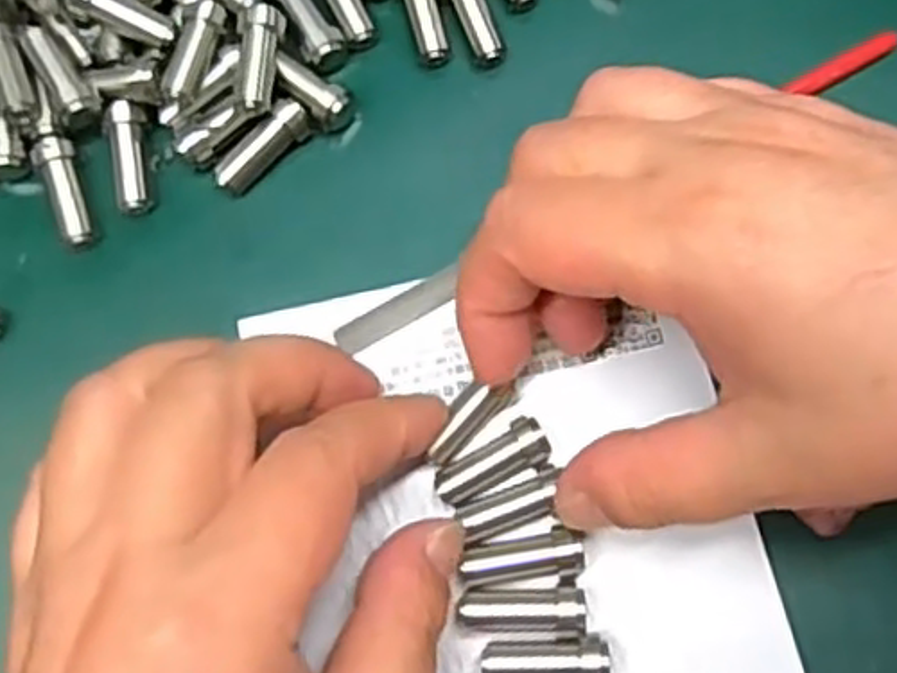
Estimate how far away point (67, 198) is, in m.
0.267
